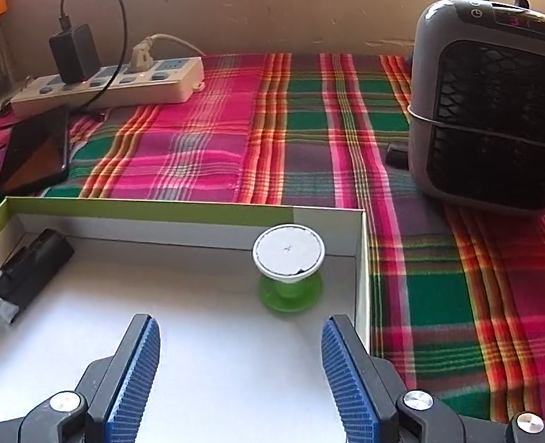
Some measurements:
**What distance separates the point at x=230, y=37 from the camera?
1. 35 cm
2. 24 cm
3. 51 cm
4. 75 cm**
3

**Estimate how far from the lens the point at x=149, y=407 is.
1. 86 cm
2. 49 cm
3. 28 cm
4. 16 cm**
4

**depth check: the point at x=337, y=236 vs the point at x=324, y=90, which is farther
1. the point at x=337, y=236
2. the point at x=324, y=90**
2

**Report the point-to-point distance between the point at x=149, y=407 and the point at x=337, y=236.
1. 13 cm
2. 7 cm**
1

